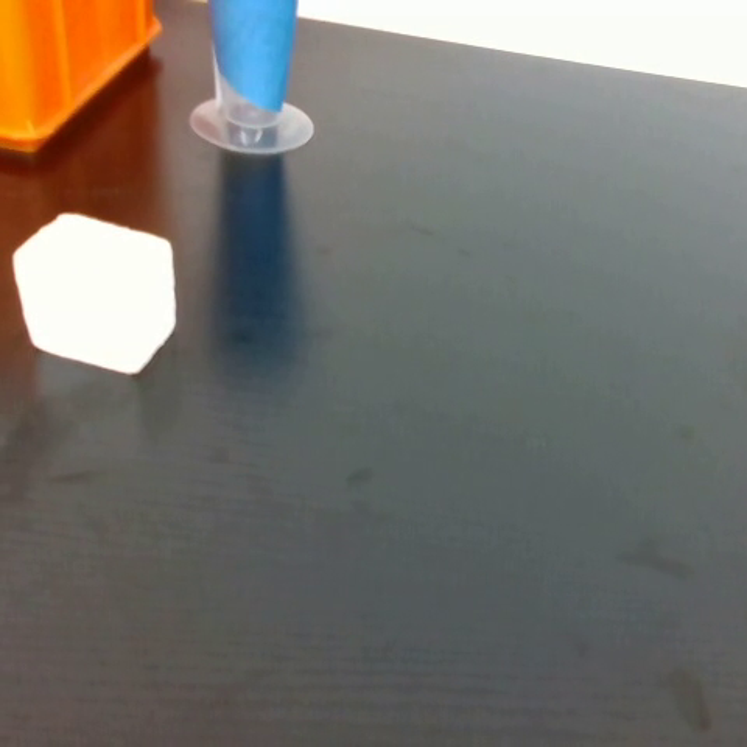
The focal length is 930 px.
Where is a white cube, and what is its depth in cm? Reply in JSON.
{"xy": [98, 290], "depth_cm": 26.7}
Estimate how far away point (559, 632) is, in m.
0.236
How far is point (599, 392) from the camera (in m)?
0.315
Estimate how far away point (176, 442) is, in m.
0.266
